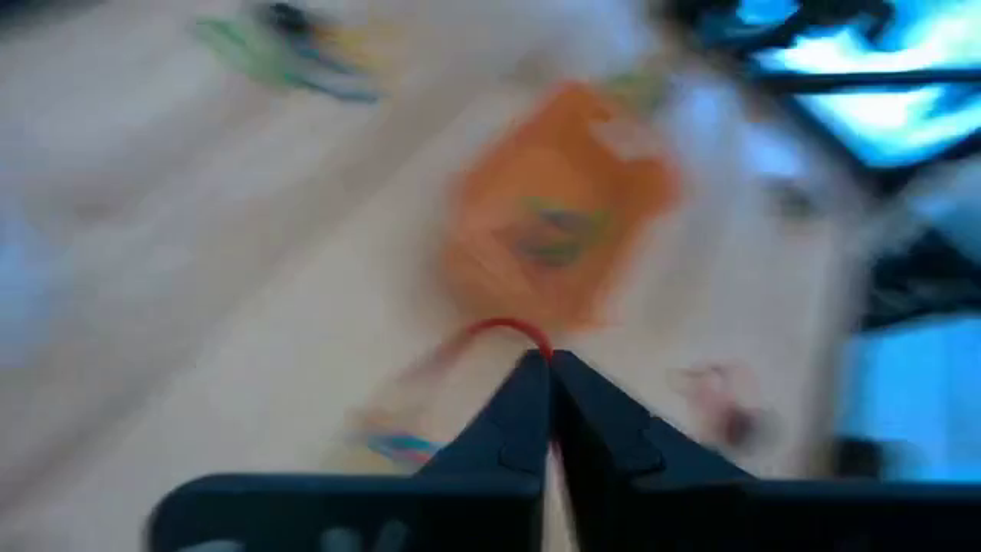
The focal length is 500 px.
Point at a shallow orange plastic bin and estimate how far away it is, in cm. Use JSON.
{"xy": [567, 189], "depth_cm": 45.0}
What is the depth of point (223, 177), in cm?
33.7
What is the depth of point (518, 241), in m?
0.409
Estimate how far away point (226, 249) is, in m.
0.322
